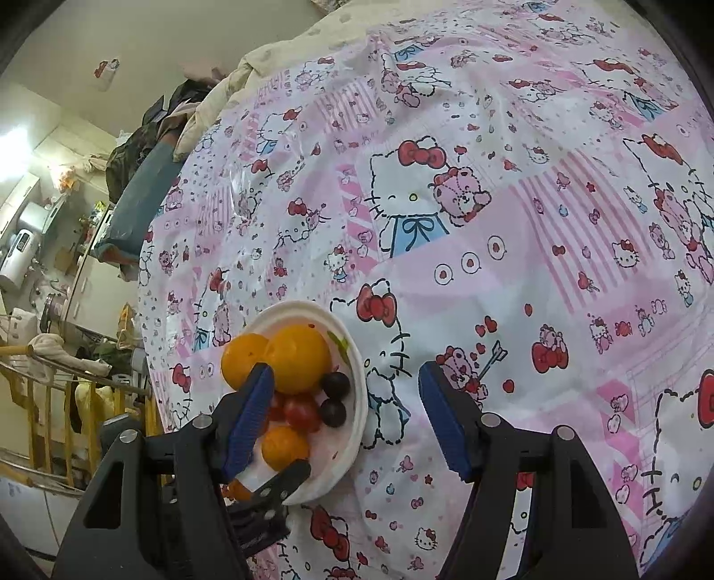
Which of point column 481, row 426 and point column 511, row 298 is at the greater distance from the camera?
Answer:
point column 511, row 298
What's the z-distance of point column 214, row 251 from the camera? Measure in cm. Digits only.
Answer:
43.2
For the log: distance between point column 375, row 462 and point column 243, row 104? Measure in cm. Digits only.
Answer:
77.2
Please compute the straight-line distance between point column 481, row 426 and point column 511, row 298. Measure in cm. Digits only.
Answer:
11.8
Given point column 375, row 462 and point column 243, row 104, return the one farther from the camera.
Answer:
point column 243, row 104
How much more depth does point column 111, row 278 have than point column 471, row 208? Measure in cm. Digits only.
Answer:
167.9
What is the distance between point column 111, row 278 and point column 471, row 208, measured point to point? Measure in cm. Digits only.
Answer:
283.6
